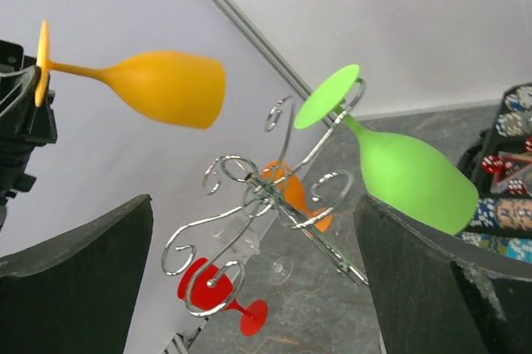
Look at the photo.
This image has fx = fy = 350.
- Guess how far the rack at (x=262, y=196) is from the lens. In mm, please. Digits only.
= 312
- side-to-side offset of the rack at (x=262, y=196) from fingertips
In mm, please.
= 6 right
